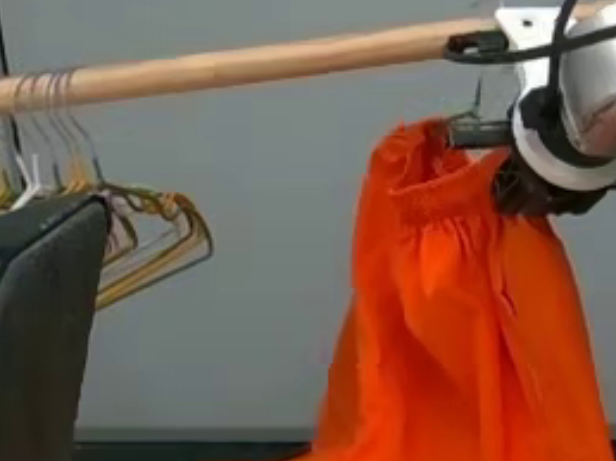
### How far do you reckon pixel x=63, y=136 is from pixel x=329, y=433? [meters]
0.300 m.

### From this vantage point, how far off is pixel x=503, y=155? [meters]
0.541 m.

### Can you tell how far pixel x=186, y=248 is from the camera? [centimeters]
82.1 cm.

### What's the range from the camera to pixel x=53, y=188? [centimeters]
71.1 cm.

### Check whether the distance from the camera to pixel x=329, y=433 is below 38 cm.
Nope.

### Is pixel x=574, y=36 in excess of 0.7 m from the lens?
Nope.

